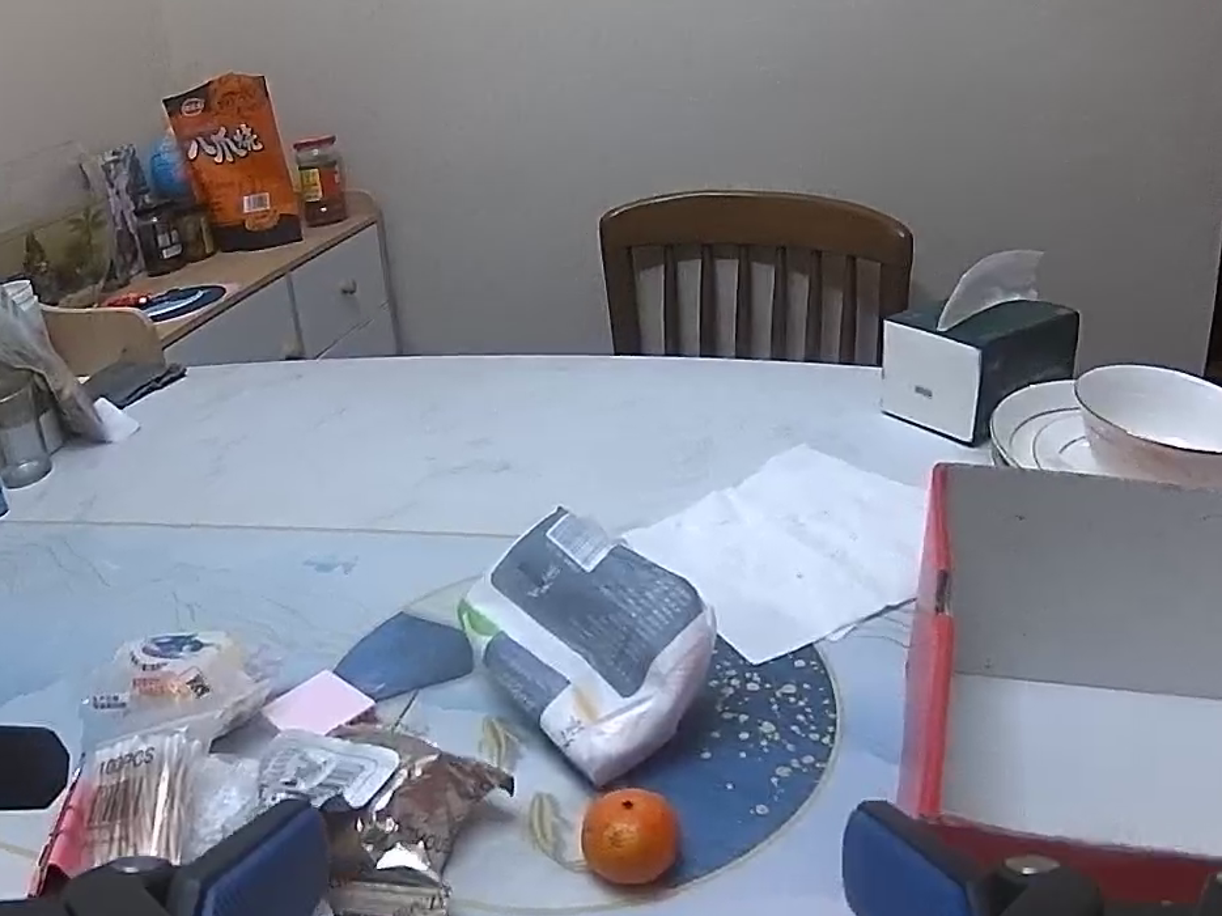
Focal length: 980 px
Query: how far away is the orange seen at (627, 830) from the tissue box seen at (947, 381)
Measure in mm. No need to be exact. Number only.
Result: 433
